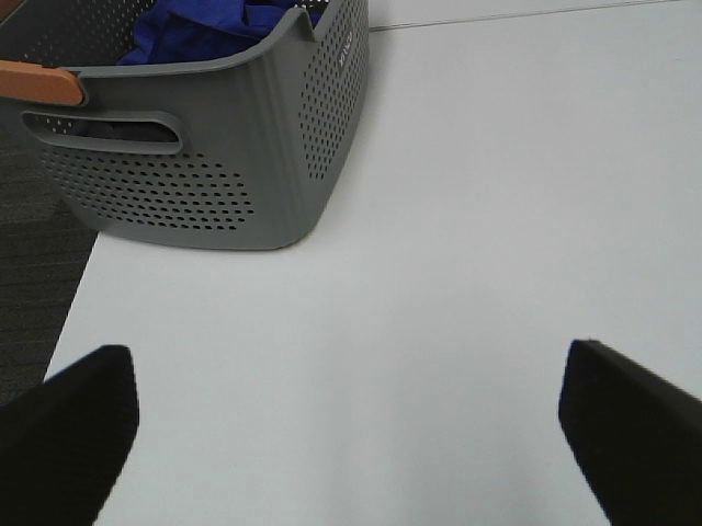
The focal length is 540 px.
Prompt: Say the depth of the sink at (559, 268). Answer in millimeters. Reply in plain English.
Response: I don't see a sink.

Prompt: Find the distance between the spot at pixel (698, 171) and the camera. Answer in millimeters. Reply in plain English.
Response: The z-distance from the camera to the spot at pixel (698, 171) is 490 millimetres.

Prompt: Does the photo show a grey basket?
Response: Yes.

